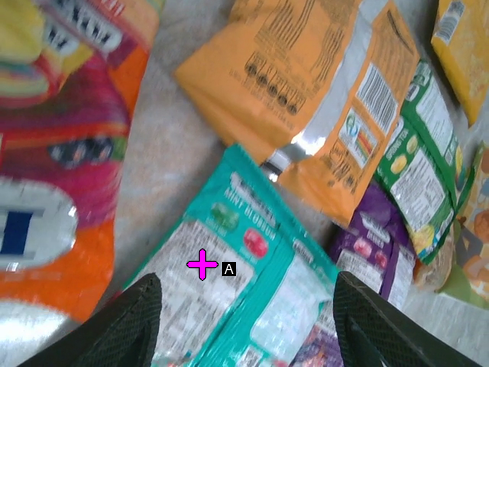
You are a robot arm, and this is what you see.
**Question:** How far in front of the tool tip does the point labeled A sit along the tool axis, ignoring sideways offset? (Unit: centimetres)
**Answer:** Approx. 4.9 centimetres.

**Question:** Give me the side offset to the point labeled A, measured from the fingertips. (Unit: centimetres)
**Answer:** 2.3 centimetres to the left, more or less.

